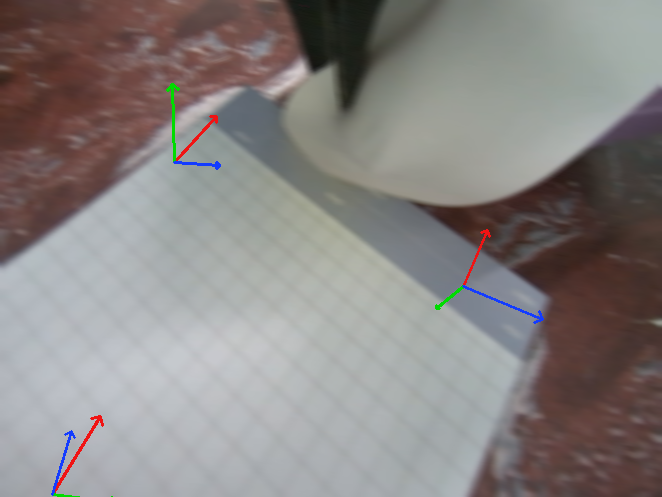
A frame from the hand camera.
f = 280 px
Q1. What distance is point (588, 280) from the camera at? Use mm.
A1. The camera is 76 mm from point (588, 280).

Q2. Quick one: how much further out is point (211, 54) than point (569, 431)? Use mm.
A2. It's 41 mm farther away.

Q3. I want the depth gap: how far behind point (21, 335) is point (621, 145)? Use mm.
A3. Point (621, 145) is farther by 44 mm.

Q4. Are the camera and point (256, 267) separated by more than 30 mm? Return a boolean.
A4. True

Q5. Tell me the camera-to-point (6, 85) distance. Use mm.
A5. The depth is 92 mm.

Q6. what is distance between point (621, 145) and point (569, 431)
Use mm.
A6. approx 94 mm

